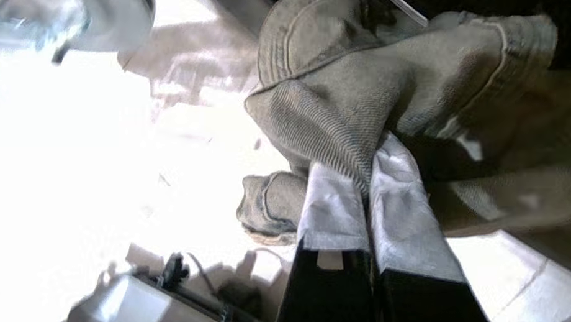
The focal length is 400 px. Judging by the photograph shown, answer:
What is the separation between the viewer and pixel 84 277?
1.064 m

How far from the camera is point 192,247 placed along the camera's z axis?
0.963 meters

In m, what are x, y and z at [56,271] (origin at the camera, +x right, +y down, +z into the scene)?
(-0.599, 0.291, 1.106)

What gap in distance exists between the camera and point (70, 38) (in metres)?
0.500

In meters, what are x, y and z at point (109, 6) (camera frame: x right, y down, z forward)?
(-0.190, -0.168, 0.461)

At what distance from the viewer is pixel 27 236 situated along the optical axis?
1.186 metres

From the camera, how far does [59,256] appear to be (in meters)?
1.118

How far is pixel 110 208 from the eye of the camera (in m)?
1.099

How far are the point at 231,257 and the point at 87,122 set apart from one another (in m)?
0.635

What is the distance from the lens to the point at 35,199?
1.216m

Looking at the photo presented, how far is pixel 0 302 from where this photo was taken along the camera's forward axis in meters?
1.125

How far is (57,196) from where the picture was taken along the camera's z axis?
46.79 inches

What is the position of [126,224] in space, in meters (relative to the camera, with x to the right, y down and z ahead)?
(-0.403, 0.161, 1.063)
